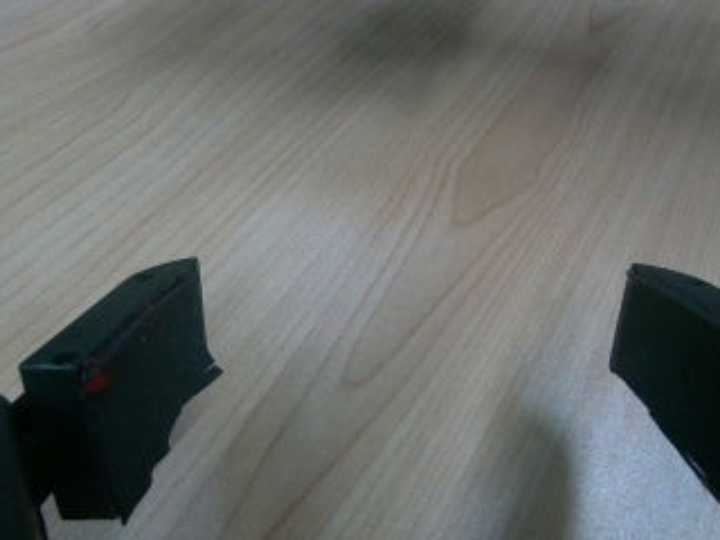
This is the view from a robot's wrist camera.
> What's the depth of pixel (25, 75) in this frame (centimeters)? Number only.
18.9
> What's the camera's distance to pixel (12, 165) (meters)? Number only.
0.160
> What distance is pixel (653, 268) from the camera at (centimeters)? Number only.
8.7
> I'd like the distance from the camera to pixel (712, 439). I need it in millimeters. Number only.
71
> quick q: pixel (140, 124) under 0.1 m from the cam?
No
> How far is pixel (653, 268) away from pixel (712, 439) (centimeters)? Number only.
3.0
